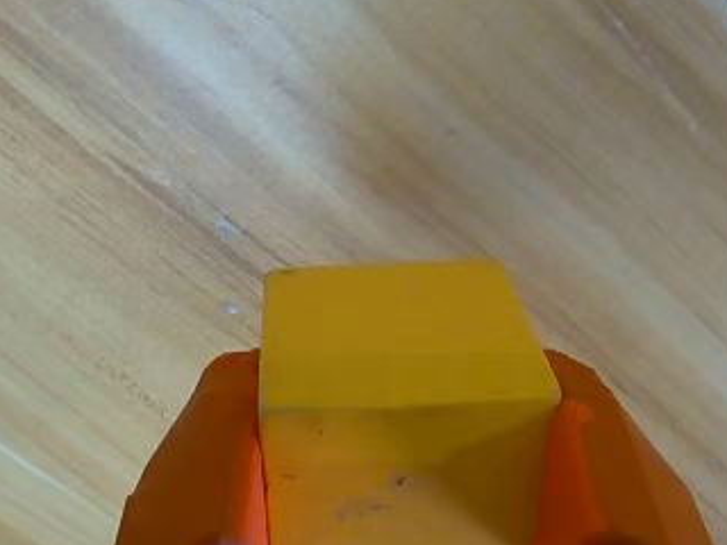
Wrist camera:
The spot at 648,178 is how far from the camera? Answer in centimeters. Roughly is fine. ~21 centimeters
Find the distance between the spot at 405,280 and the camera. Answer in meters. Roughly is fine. ~0.15 meters
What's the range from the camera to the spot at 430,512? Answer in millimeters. ~133 millimeters
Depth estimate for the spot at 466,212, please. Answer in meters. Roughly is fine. ~0.22 meters
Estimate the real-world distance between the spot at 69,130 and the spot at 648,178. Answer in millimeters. ~137 millimeters
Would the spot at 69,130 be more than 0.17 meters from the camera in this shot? yes
